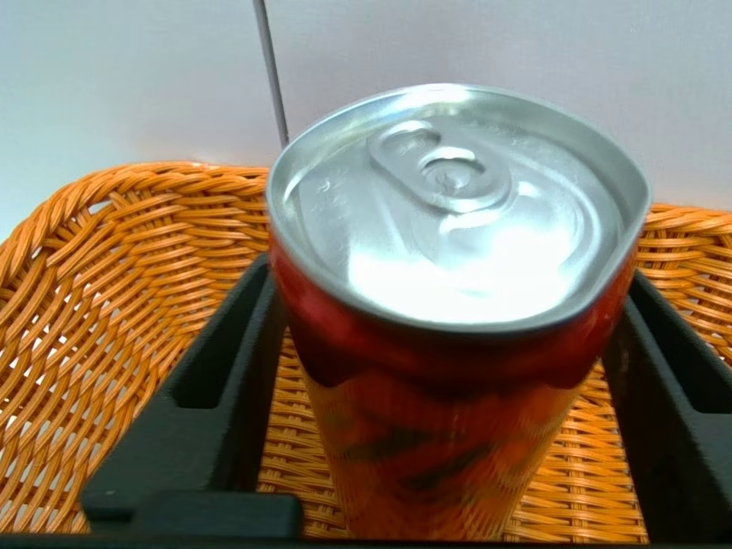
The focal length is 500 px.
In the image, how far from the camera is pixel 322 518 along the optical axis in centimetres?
19.1

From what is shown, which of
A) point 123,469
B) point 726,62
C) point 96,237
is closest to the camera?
point 123,469

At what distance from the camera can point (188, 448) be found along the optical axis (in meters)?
0.069

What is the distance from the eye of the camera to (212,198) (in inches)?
7.91

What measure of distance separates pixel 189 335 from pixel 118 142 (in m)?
0.089

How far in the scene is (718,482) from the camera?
61mm

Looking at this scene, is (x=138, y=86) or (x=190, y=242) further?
(x=190, y=242)

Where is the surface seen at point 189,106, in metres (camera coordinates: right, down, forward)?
(-0.067, -0.064, 0.192)

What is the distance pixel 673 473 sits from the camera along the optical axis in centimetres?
7.1

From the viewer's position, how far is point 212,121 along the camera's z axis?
194 millimetres

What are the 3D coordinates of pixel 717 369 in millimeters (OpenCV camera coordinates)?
(59, 16, 79)

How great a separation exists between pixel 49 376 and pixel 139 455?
0.134m

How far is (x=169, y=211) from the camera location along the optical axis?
0.204 m

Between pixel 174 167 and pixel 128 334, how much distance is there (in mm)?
71

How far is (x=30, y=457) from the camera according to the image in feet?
0.546

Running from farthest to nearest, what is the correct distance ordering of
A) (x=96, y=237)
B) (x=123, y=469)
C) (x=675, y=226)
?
1. (x=96, y=237)
2. (x=675, y=226)
3. (x=123, y=469)

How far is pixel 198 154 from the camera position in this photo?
20.6 centimetres

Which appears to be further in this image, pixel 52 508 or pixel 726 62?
pixel 52 508

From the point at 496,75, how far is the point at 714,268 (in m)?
0.108

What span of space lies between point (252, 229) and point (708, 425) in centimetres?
17.3

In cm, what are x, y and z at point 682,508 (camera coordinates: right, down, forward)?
(4.5, 3.4, 6.8)

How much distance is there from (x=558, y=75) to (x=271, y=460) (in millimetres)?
182

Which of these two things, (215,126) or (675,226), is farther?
(215,126)
